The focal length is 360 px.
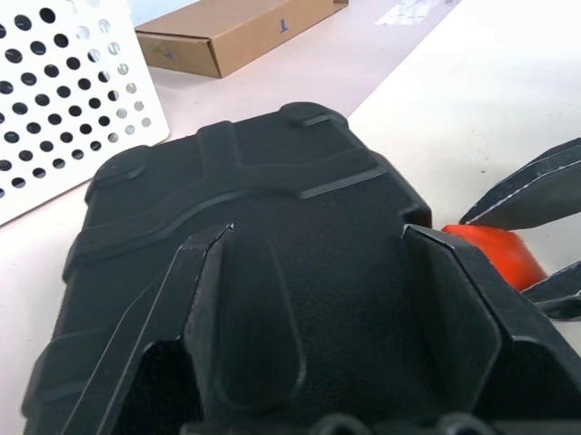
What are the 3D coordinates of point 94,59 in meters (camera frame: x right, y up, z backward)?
(-0.137, 0.113, -0.248)

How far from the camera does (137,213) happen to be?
14.6 cm

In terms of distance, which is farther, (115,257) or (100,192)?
(100,192)

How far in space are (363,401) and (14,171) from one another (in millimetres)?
273

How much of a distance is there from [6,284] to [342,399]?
22.2 centimetres

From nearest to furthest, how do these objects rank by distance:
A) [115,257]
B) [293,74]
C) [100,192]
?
[115,257] → [100,192] → [293,74]

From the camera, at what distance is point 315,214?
124 mm

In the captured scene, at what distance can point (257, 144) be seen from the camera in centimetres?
16.9

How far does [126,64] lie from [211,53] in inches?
5.40

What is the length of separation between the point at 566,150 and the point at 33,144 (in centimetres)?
29.9

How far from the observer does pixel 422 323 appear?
0.294 feet

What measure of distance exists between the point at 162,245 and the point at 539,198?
132 millimetres

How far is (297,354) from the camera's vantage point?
0.088 metres

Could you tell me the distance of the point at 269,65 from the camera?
39.5cm

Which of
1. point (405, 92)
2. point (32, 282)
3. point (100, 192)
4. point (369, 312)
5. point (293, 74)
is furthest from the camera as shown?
point (293, 74)

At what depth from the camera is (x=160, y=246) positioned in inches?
5.10

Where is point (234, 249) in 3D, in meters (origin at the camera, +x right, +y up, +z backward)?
(-0.018, -0.010, -0.118)

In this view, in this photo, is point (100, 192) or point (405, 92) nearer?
point (100, 192)

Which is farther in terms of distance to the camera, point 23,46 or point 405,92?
point 405,92

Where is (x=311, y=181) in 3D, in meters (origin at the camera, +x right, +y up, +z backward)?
(0.009, 0.014, -0.137)

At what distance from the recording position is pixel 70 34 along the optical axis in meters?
0.231

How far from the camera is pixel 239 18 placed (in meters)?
0.401

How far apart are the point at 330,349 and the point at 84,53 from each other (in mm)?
260
